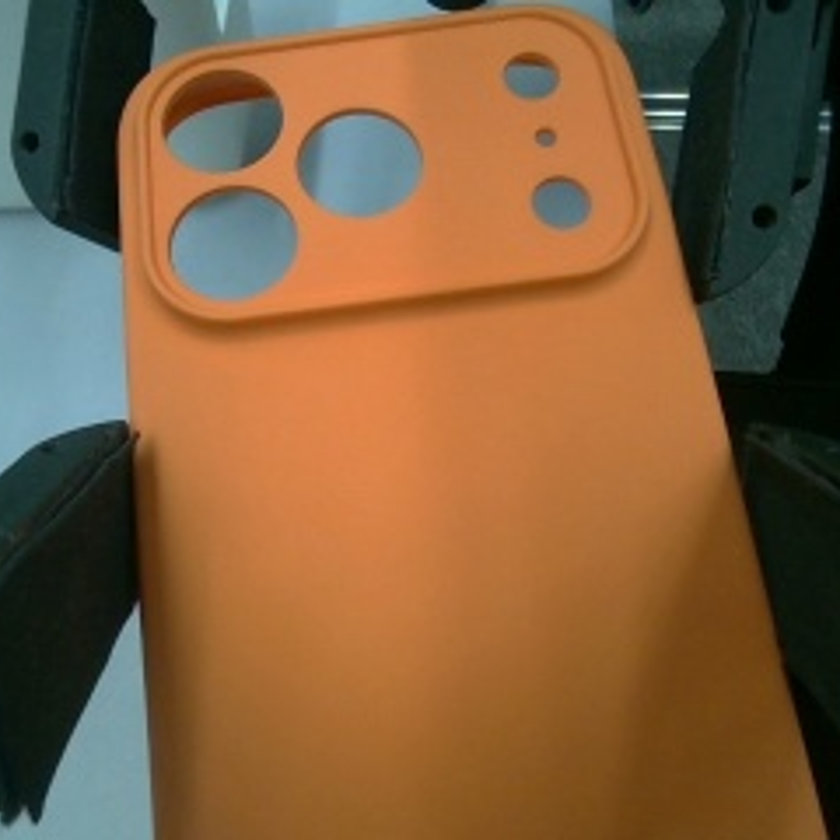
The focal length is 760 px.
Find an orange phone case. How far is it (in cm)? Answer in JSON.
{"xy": [463, 656], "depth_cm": 8.1}
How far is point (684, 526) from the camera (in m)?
0.084
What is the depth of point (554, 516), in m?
0.085
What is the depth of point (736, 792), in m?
0.077
